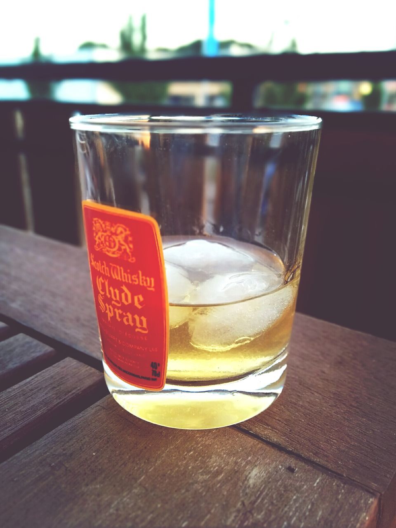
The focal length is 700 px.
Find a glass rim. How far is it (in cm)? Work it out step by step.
Pixel: (195, 122)
Edges: (71, 122), (320, 122)
Size in pixels = 320 - 71 = 249 px
Actual size ≈ 7.8 cm
Depth = focal length * actual size / size in pixels = 700 * 7.8 / 249 = 21.9 cm
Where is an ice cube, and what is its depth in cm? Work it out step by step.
Pixel: (238, 320)
Edges: (190, 339), (294, 298)
Size in pixels = sqrt((294 - 190)^2 + (339 - 298)^2) = 112 px
Actual size ≈ 3.7 cm
Depth = focal length * actual size / size in pixels = 700 * 3.7 / 112 = 23.1 cm
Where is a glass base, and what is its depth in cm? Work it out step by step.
Pixel: (203, 398)
Edges: (118, 403), (281, 392)
Size in pixels = sqrt((281 - 118)^2 + (403 - 392)^2) = 163 px
Actual size ≈ 5.6 cm
Depth = focal length * actual size / size in pixels = 700 * 5.6 / 163 = 24.0 cm
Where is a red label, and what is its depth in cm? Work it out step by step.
Pixel: (128, 292)
Edges: (114, 208), (145, 388)
Size in pixels = sqrt((145 - 114)^2 + (388 - 208)^2) = 183 px
Actual size ≈ 5.9 cm
Depth = focal length * actual size / size in pixels = 700 * 5.9 / 183 = 22.6 cm
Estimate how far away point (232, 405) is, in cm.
24.0
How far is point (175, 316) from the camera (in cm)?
22.9
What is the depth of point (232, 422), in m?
0.24
